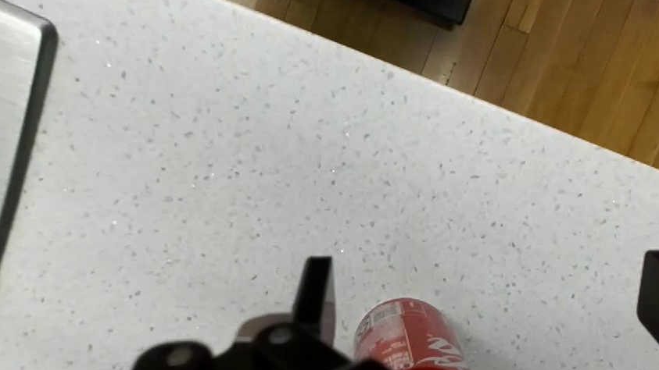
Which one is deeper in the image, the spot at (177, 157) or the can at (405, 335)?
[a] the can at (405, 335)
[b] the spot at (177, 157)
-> [b] the spot at (177, 157)
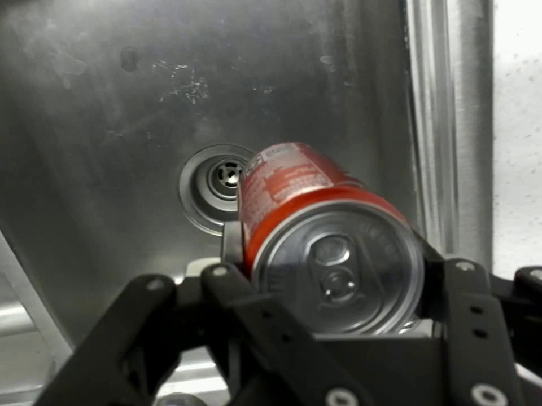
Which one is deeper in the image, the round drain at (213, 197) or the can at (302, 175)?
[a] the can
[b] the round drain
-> [b] the round drain
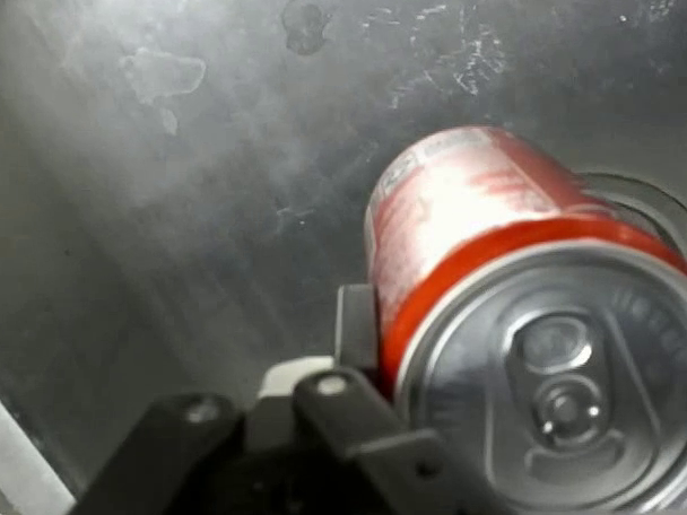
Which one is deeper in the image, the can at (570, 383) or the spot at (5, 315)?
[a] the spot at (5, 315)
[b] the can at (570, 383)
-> [a] the spot at (5, 315)
